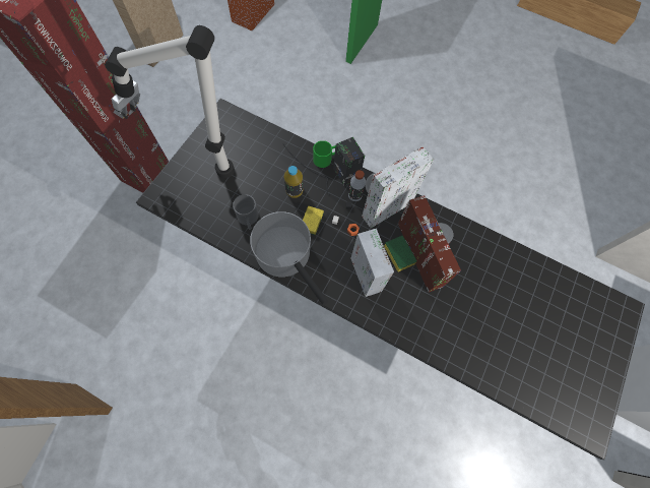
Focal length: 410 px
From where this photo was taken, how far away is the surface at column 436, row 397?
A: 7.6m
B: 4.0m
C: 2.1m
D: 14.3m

C

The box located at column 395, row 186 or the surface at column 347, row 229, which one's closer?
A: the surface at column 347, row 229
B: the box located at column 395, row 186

B

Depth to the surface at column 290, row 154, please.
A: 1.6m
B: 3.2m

A

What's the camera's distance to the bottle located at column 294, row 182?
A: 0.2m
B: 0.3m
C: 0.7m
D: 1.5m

D

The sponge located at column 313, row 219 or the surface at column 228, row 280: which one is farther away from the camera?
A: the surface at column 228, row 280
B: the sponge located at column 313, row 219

A

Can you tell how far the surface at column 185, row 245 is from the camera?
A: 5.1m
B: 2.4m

B

